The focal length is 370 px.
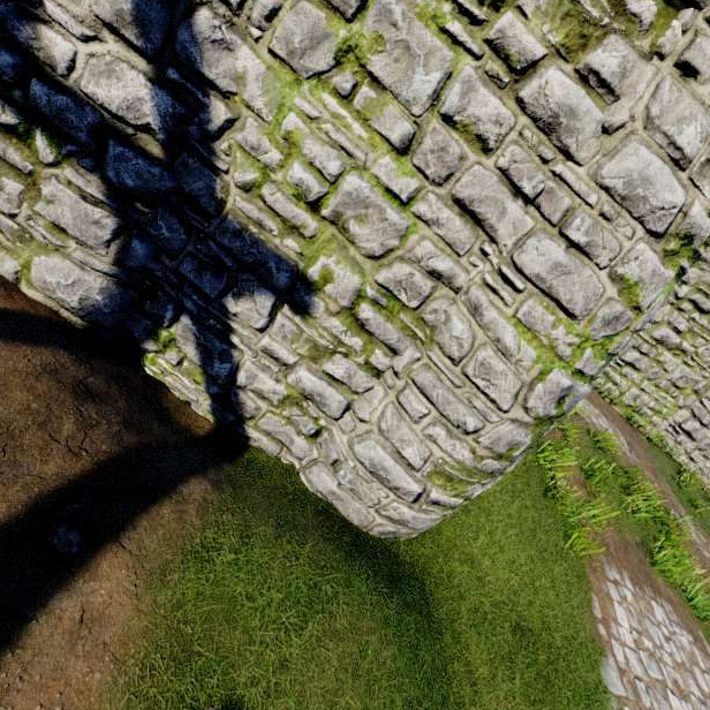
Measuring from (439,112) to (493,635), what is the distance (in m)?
5.23

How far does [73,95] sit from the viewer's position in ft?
9.56

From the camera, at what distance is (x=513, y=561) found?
4897 millimetres

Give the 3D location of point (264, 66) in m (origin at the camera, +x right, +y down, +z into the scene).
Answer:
(-0.68, -2.18, 2.81)

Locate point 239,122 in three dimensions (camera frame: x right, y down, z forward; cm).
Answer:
(-94, -188, 301)

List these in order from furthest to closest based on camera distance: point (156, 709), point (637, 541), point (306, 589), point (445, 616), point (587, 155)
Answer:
1. point (637, 541)
2. point (445, 616)
3. point (306, 589)
4. point (587, 155)
5. point (156, 709)

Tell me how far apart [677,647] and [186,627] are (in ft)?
24.8

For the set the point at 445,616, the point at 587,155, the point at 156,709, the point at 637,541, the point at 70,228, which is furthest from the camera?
the point at 637,541

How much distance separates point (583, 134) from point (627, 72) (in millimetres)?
426

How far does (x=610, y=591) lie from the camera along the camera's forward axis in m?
5.54

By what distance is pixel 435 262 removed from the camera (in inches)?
122

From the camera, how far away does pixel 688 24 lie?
2.36 m

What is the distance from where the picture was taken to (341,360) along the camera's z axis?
11.7ft

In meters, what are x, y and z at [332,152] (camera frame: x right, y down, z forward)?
(-0.17, -1.60, 2.93)

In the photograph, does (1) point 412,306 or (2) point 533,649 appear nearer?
(1) point 412,306

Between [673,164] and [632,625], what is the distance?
629 cm

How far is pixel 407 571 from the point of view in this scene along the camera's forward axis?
4123 millimetres

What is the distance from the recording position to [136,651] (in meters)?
2.14

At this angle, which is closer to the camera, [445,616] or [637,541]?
[445,616]

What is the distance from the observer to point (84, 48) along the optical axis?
9.08 ft

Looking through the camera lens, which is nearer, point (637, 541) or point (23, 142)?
point (23, 142)

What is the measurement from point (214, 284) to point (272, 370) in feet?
3.27

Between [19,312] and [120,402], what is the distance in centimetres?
116
